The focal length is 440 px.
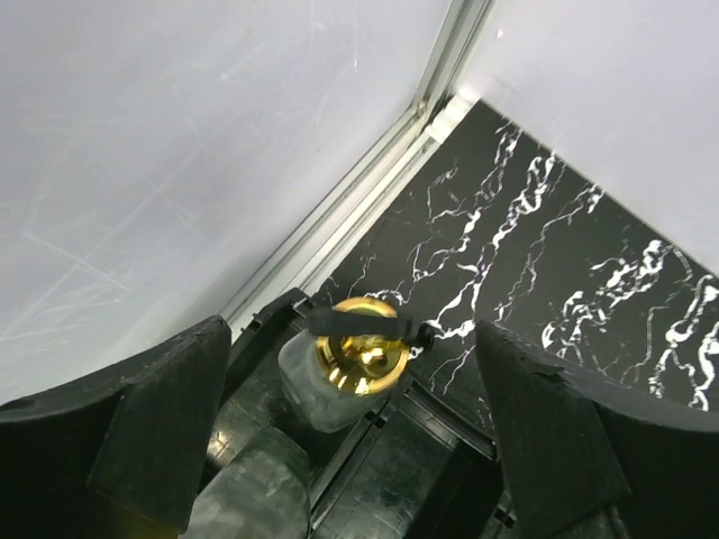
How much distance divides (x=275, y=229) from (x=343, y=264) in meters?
0.07

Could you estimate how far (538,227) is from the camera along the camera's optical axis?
488mm

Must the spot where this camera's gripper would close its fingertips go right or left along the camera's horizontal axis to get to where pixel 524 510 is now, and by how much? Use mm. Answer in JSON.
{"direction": "right", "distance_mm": 43}

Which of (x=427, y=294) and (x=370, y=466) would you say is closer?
(x=370, y=466)

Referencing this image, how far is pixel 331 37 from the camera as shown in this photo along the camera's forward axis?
0.26m

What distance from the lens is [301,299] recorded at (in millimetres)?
389

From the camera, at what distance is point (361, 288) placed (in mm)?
441

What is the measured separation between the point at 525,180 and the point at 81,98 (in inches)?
18.02

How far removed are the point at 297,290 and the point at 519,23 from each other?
333 mm

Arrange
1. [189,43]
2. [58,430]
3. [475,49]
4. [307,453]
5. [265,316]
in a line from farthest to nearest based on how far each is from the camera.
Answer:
[475,49]
[307,453]
[265,316]
[189,43]
[58,430]

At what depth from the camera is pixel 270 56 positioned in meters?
0.22

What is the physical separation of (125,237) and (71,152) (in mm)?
71

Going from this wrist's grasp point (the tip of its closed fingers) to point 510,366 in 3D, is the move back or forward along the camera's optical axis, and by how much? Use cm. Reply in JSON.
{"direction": "back", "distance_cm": 3.1}

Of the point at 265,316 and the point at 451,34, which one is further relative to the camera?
the point at 451,34

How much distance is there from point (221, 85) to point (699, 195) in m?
0.47

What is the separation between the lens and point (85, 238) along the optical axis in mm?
196

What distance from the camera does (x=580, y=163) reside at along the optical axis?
50.4 centimetres

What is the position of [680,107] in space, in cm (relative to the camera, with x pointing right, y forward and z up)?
(28.4, 38.6, 14.8)

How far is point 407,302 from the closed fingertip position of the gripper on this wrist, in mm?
298

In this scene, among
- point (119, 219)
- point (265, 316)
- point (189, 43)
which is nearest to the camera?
point (189, 43)

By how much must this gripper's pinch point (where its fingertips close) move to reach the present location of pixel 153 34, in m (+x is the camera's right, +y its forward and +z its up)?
(-0.072, 0.004, 0.104)

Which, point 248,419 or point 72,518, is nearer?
point 72,518

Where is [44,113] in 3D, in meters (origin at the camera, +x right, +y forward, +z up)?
(-0.102, 0.139, 0.051)

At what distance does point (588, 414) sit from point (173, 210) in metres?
0.23

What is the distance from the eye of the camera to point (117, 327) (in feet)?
0.92

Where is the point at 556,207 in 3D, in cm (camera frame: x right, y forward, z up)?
(22.3, 49.8, 7.6)

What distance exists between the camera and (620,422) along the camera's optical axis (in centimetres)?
7.0
